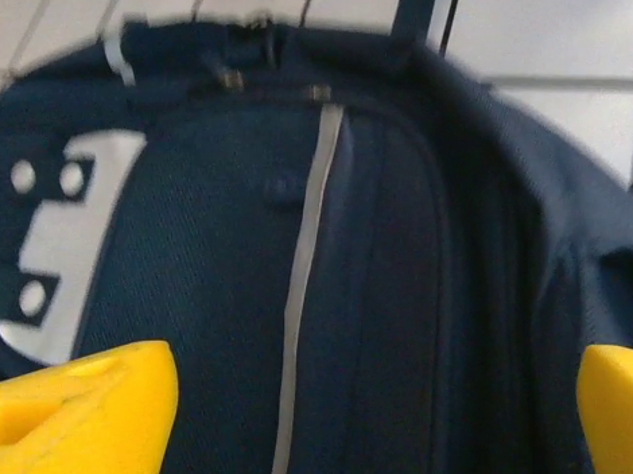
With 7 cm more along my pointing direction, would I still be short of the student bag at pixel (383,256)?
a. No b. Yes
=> b.
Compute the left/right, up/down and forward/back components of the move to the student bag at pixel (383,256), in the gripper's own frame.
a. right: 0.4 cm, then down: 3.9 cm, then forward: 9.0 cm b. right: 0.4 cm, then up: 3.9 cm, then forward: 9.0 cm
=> a.
